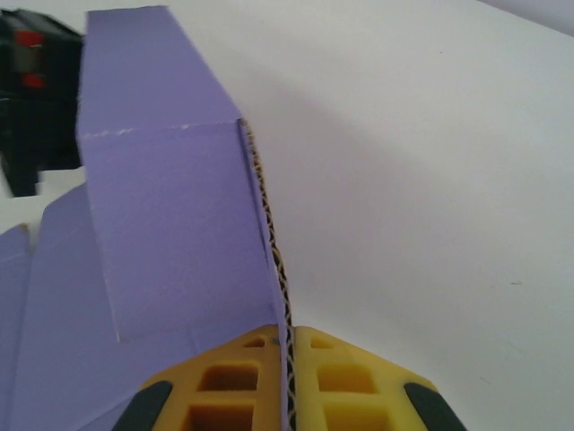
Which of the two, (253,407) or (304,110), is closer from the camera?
(253,407)

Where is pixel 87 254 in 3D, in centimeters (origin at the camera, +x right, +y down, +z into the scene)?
(-15.5, 3.1, 26.7)

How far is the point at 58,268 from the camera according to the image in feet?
0.860

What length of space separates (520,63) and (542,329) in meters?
0.275

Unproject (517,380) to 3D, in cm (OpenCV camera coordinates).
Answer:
(15.5, 11.3, 23.6)

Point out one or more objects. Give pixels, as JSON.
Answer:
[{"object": "paper box", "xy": [170, 215]}]

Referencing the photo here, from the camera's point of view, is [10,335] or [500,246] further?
[500,246]

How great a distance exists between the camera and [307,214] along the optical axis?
11.31 inches

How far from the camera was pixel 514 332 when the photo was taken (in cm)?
24.9

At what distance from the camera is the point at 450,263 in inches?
10.66

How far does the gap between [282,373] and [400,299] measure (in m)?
0.210

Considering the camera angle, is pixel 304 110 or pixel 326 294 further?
pixel 304 110

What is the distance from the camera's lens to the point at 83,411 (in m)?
0.220

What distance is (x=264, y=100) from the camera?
1.112 feet

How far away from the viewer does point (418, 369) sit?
0.782 feet

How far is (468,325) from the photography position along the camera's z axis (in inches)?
9.88

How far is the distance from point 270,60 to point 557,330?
342 mm
